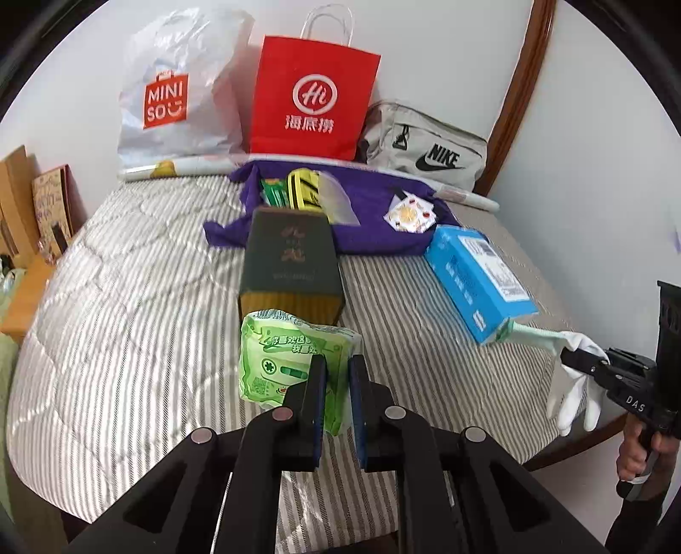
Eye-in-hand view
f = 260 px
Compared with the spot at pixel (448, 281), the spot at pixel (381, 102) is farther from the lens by 14 cm.
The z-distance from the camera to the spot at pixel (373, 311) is 27 cm.
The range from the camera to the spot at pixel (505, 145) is 61 cm.
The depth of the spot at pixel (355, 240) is 31 cm.
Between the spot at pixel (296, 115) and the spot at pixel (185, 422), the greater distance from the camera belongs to the spot at pixel (296, 115).
